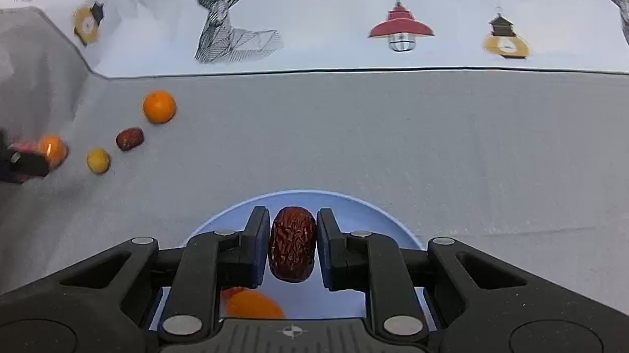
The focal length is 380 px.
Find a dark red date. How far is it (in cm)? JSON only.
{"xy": [293, 243], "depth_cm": 12.6}
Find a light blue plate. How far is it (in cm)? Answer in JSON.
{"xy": [367, 216], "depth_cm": 26.7}
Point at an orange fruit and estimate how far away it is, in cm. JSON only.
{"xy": [252, 305], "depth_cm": 21.9}
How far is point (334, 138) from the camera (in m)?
0.357
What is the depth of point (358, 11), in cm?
46.3
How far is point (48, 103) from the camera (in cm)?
41.6
